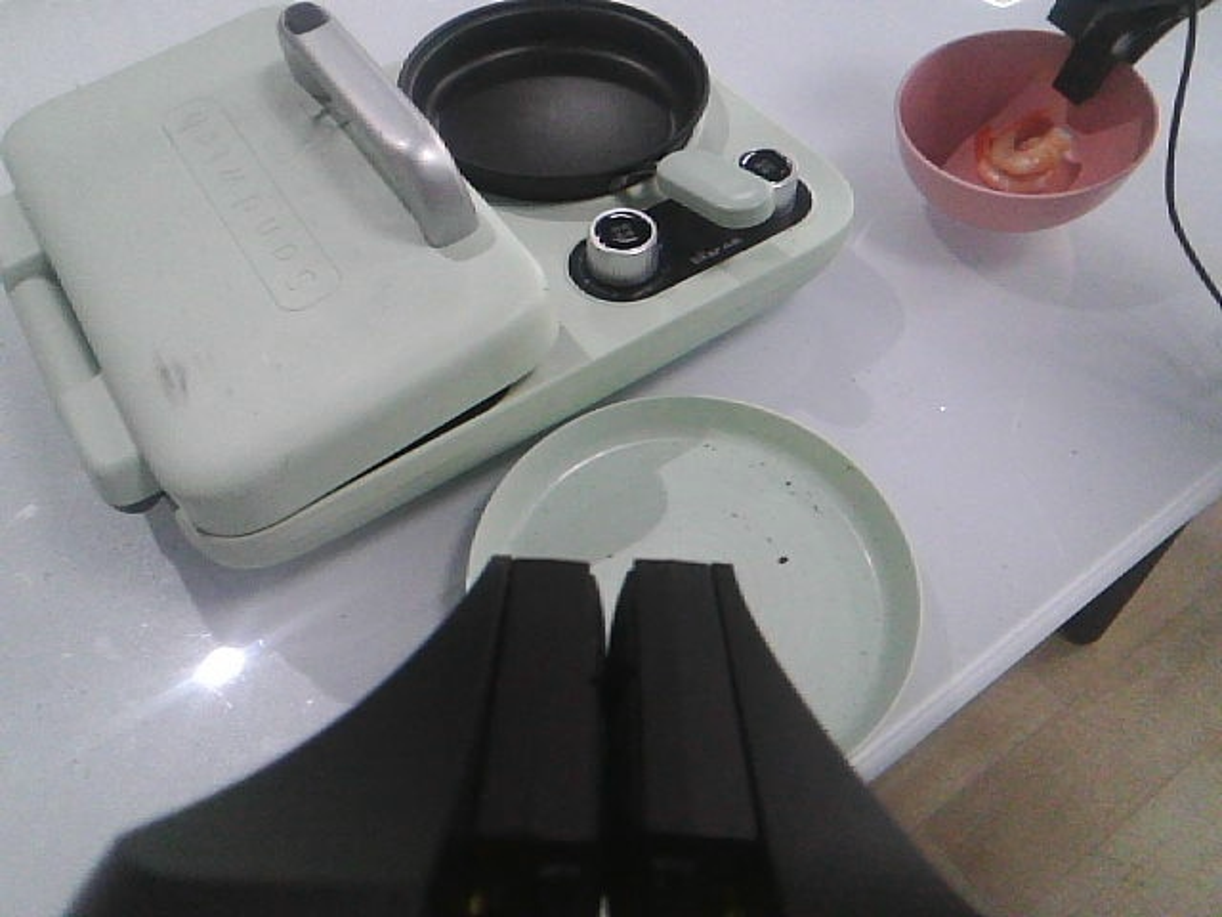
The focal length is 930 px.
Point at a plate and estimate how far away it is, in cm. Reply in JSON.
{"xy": [663, 478], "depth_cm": 43.2}
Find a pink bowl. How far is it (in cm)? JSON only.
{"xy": [974, 77], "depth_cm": 53.3}
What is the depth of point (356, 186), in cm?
39.4
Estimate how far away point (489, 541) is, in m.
0.398
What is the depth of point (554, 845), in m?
0.071
